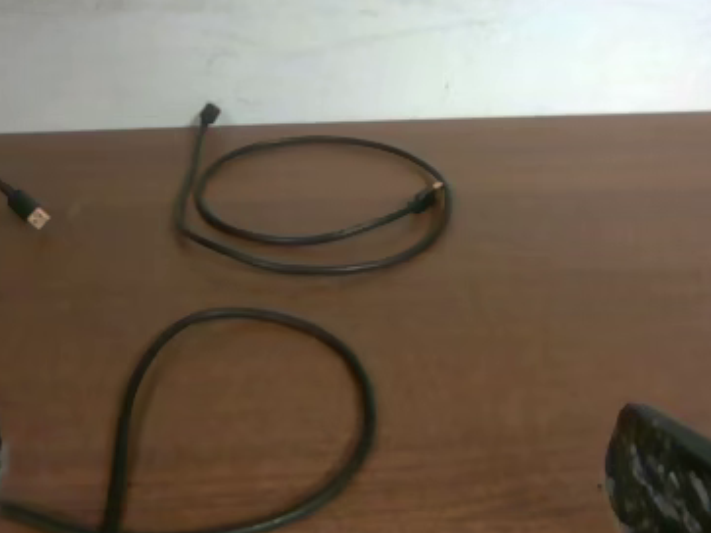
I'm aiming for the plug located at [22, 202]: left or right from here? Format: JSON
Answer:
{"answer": "left"}
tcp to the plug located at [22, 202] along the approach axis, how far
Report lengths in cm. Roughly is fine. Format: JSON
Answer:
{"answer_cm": 35}
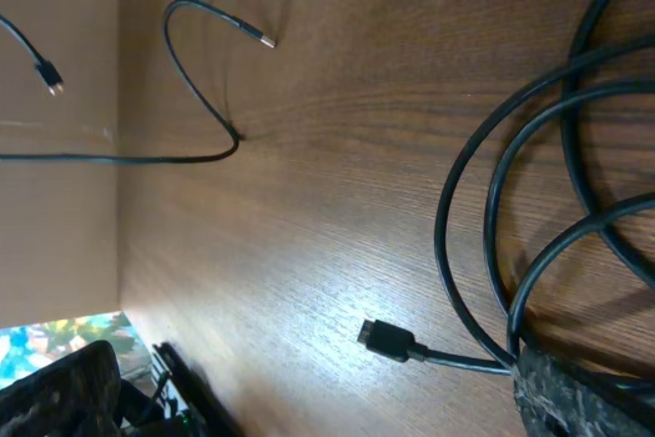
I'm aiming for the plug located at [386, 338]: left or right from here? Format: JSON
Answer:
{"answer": "right"}
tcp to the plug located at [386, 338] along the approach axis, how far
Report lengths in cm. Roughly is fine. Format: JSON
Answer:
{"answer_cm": 8}
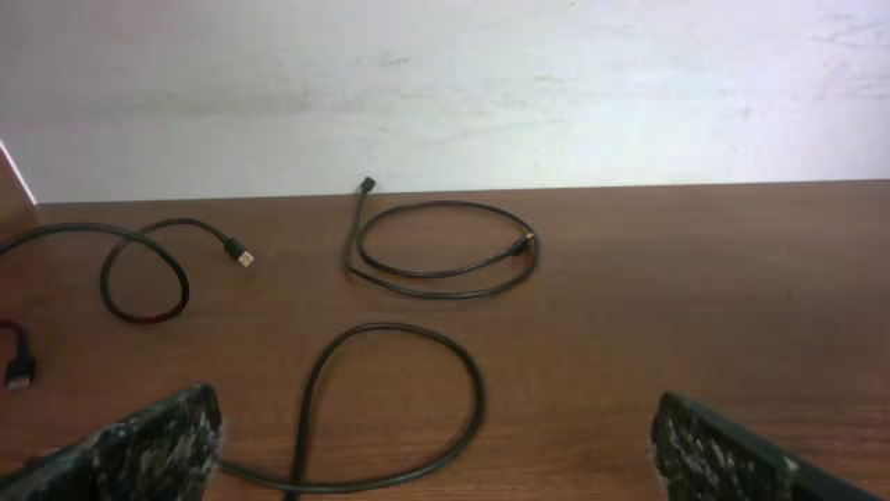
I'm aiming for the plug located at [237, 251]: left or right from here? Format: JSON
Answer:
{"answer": "left"}
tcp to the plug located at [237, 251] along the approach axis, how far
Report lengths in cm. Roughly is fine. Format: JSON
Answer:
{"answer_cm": 35}
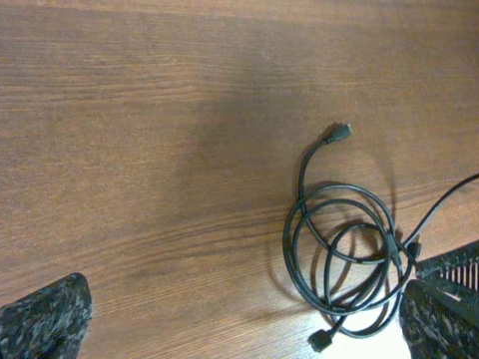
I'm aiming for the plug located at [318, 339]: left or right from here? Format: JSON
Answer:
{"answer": "right"}
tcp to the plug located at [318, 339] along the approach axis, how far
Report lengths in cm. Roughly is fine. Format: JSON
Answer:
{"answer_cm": 12}
